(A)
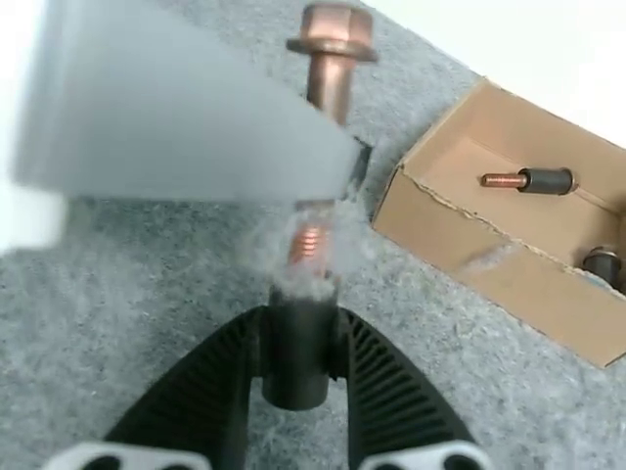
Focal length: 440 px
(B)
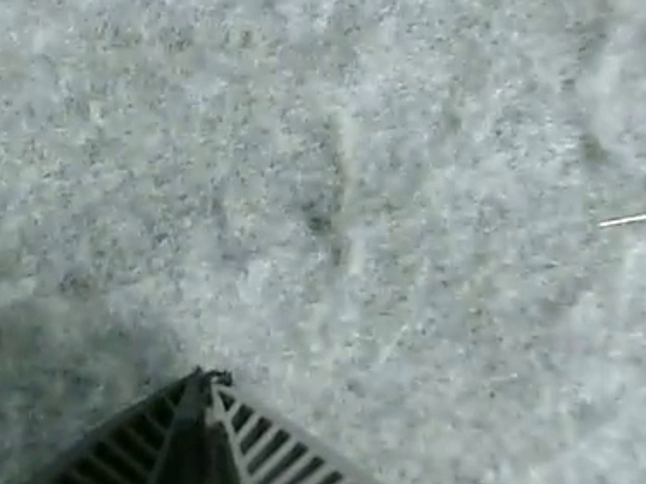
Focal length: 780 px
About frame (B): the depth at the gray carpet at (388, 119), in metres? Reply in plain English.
That's 0.141 m.
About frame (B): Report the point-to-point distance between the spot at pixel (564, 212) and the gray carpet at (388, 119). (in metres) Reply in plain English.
Roughly 0.035 m in a straight line.
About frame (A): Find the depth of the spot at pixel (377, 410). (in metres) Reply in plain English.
Its depth is about 0.088 m.
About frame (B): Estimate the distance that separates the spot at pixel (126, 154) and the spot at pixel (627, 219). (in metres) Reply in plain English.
About 0.088 m.
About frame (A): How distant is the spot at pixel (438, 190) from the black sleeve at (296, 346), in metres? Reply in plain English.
About 0.215 m apart.
